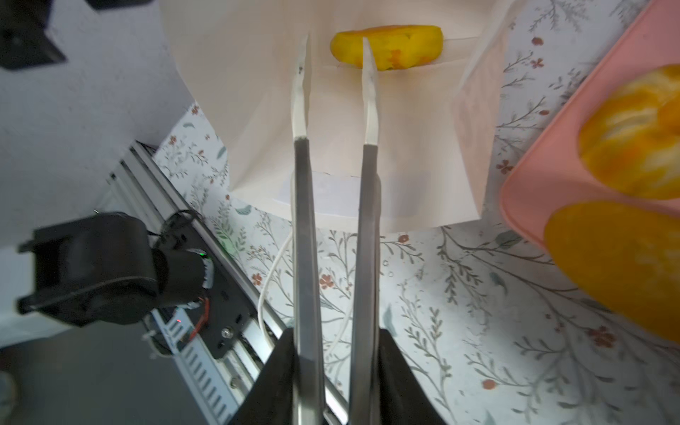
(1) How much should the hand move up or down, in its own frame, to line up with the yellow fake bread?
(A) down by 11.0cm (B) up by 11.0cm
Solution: (B) up by 11.0cm
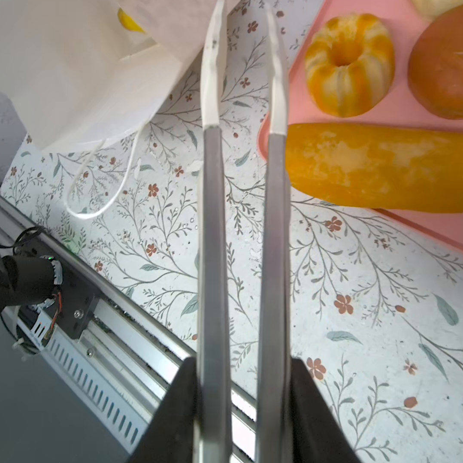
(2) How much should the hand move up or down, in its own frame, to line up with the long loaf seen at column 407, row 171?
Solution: Up by 1.0cm.
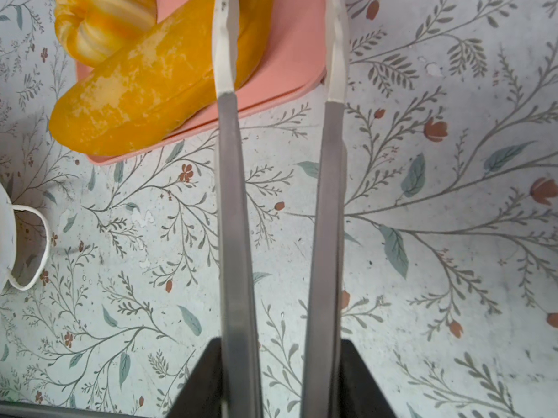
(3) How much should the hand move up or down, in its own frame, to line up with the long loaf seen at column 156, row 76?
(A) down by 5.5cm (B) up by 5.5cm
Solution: (B) up by 5.5cm
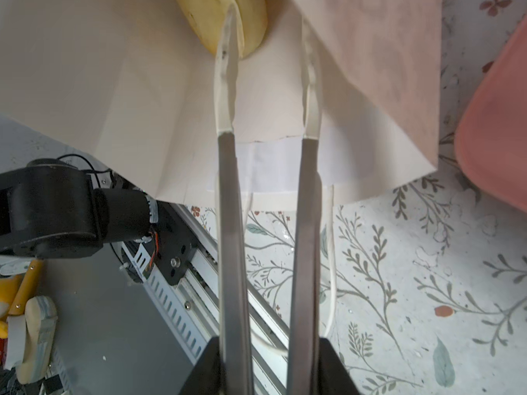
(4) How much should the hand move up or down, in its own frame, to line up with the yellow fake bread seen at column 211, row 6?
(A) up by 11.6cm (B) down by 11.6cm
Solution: (A) up by 11.6cm
